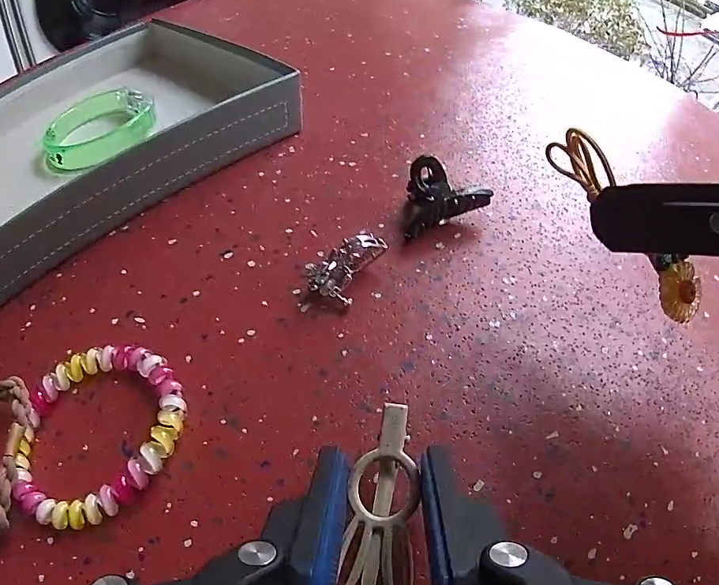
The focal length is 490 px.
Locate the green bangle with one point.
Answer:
(99, 129)

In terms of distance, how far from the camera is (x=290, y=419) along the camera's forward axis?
139 mm

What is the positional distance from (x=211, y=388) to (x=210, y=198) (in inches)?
3.85

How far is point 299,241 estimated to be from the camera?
189 millimetres

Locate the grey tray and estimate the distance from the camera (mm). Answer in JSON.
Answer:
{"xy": [252, 69], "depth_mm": 255}

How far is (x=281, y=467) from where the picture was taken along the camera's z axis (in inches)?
5.06

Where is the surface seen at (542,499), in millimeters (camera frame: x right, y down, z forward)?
(51, 57, 121)

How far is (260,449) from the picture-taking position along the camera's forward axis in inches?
5.20

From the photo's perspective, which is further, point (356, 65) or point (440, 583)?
point (356, 65)

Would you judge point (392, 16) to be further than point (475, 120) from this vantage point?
Yes

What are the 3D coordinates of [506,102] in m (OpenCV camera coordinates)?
(0.089, -0.119, 0.276)

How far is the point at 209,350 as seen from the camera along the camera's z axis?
0.508 feet

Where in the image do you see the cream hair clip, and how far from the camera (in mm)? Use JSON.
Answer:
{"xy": [380, 508], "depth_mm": 103}

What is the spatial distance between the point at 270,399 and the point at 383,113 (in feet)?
0.59

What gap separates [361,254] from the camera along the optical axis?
0.554 ft

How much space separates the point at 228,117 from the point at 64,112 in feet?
0.47

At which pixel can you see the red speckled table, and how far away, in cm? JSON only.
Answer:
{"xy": [578, 365], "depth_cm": 15.1}

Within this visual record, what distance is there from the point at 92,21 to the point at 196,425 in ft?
4.38

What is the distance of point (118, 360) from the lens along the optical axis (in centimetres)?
14.6

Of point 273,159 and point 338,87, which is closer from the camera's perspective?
point 273,159

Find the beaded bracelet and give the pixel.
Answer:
[102,436]

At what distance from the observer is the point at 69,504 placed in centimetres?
11.3
